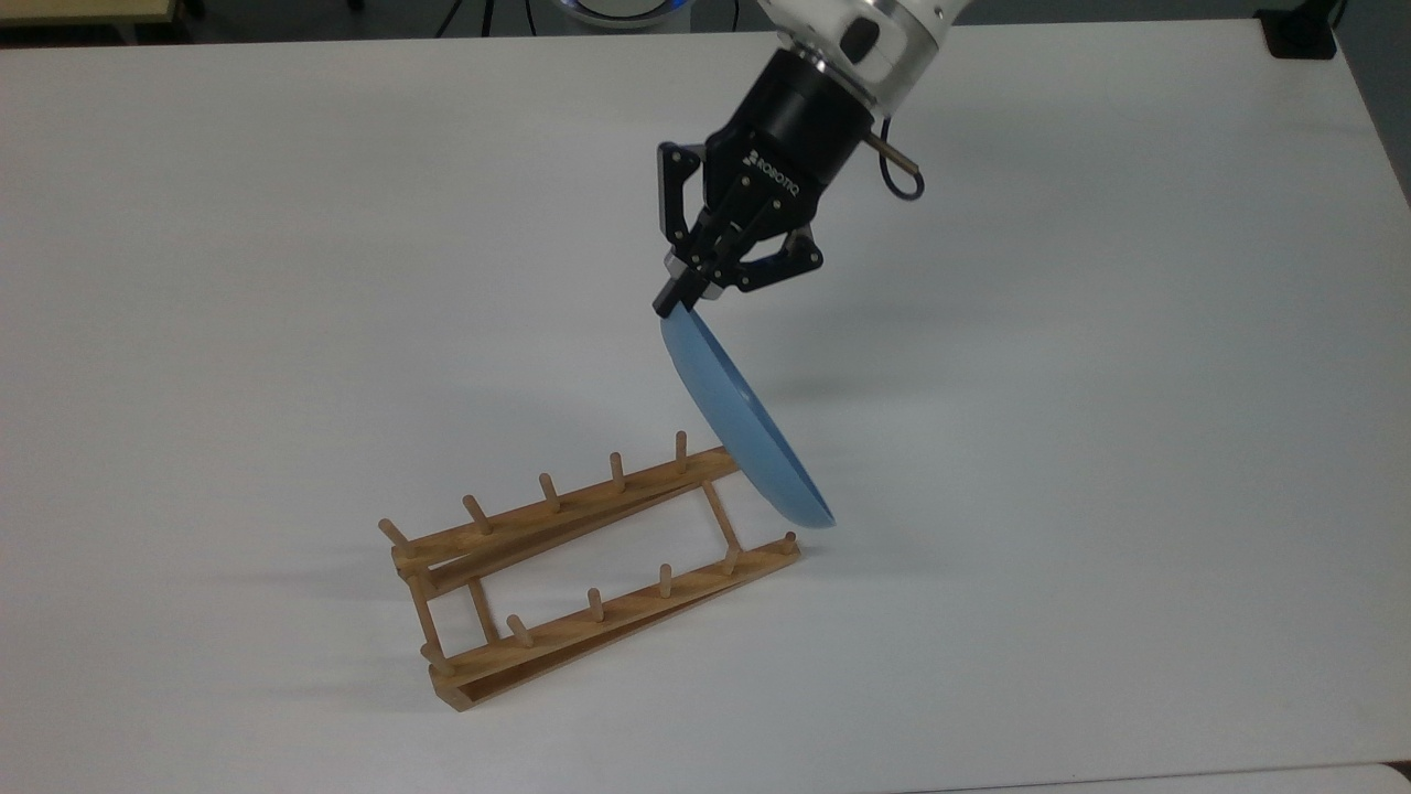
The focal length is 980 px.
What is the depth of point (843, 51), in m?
0.55
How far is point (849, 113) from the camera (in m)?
0.59
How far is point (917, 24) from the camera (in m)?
0.57
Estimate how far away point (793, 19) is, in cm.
55.0
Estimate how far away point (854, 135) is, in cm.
60.0
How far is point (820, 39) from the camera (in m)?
0.55
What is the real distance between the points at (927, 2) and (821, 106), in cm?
8.3
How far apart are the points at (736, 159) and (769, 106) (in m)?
0.04
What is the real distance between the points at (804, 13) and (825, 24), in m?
0.01
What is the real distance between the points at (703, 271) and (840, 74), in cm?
14.6
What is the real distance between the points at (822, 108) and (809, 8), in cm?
6.7
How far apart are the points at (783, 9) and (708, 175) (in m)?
0.11
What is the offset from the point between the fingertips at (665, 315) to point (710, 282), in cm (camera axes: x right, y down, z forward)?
3.0, -2.1, -0.9
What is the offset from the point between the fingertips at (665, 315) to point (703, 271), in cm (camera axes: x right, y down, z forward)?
2.5, -2.8, -1.1
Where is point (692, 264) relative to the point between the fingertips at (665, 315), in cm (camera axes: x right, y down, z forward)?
1.8, -3.1, -2.1
